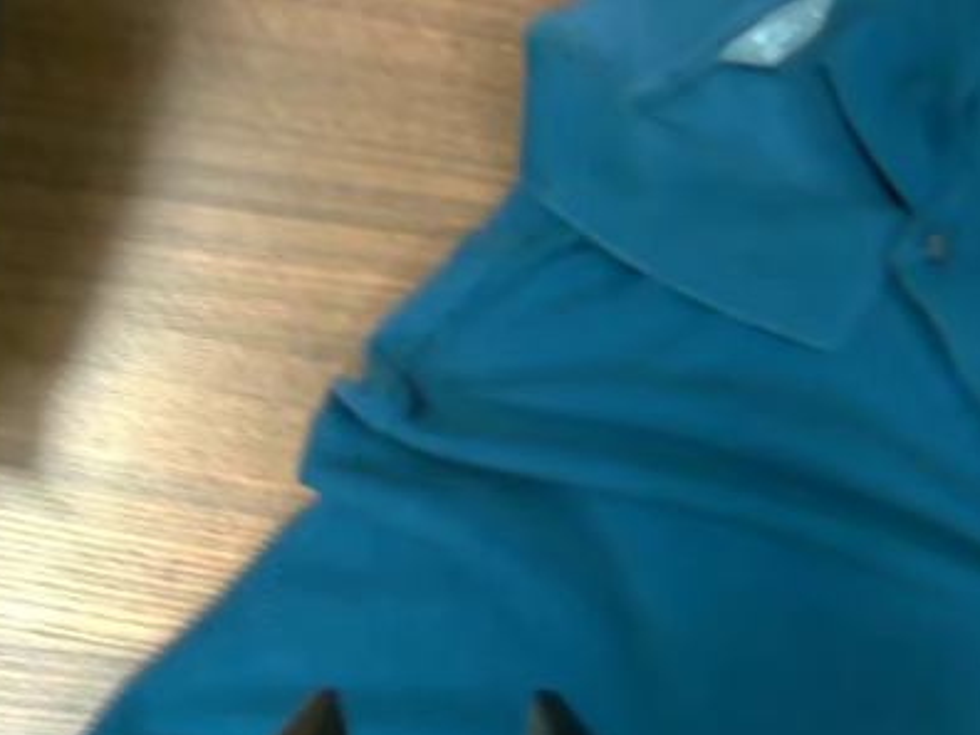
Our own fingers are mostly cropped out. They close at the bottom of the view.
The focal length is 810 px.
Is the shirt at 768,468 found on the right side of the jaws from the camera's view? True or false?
true
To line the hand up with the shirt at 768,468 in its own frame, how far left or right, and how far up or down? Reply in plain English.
Move 109mm to the right and 52mm down.
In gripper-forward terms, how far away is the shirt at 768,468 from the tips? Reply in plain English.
164mm from the fingertips.
